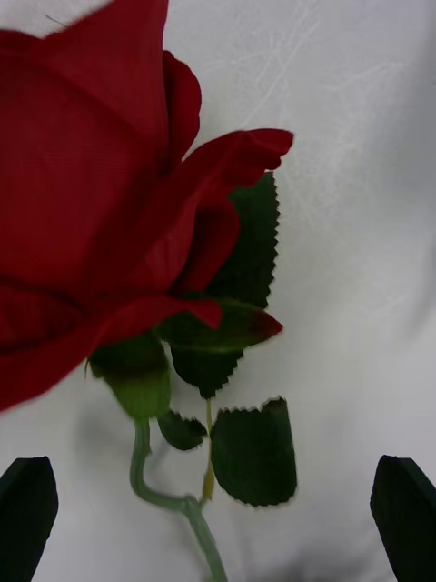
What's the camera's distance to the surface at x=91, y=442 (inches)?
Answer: 5.5 inches
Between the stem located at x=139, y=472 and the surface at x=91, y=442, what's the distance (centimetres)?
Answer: 2.6 centimetres
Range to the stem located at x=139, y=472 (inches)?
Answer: 5.9 inches
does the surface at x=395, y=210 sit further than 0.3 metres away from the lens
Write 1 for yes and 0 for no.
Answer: 0
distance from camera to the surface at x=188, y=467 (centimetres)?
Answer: 15.5 centimetres
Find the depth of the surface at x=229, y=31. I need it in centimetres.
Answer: 10.0 centimetres
